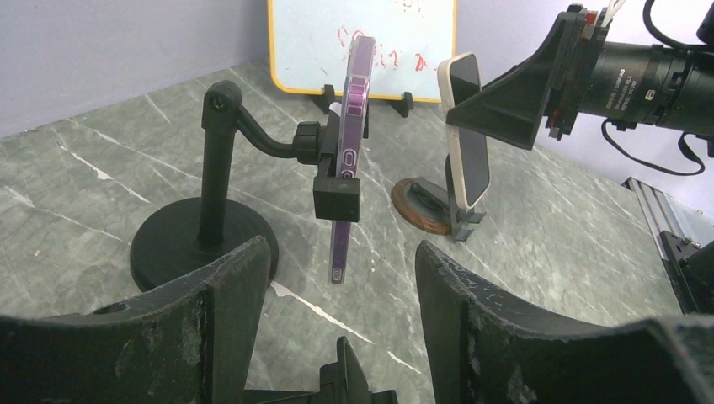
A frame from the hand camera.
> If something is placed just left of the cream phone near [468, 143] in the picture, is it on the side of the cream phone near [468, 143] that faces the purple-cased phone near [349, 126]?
yes
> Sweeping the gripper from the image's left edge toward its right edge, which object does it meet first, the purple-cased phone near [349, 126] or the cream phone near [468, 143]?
the purple-cased phone
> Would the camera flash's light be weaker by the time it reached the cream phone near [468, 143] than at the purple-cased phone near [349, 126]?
yes
